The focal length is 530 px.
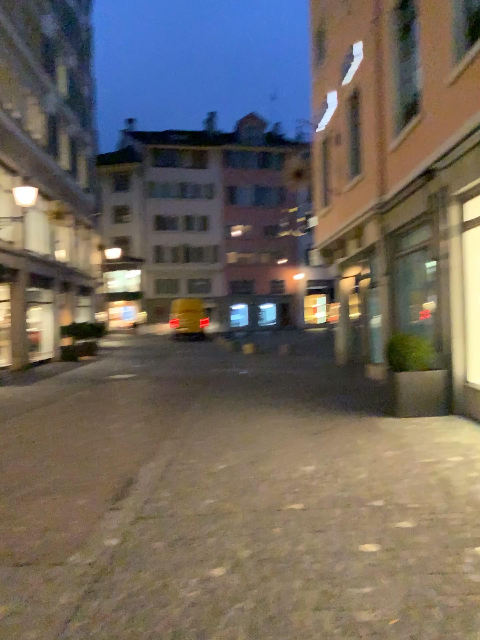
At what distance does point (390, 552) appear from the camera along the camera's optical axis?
2916 millimetres

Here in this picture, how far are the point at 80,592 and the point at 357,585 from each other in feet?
4.56

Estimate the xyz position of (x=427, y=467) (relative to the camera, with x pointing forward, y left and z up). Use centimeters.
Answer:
(448, -159, -131)

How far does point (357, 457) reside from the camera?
4.79m

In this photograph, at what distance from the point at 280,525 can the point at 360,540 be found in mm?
521

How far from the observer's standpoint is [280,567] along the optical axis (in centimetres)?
281

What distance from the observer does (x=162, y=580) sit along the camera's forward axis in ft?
9.09

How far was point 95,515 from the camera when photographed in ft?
12.2

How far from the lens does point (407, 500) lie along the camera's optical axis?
3.74 meters

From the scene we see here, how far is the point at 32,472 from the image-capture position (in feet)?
15.2

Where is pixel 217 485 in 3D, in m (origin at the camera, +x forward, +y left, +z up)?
(4.23, 0.17, -1.37)

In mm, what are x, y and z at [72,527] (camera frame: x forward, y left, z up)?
(3516, 1104, -1423)

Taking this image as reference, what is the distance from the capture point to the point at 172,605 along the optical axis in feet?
8.35

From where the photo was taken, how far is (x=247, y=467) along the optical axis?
4625 mm
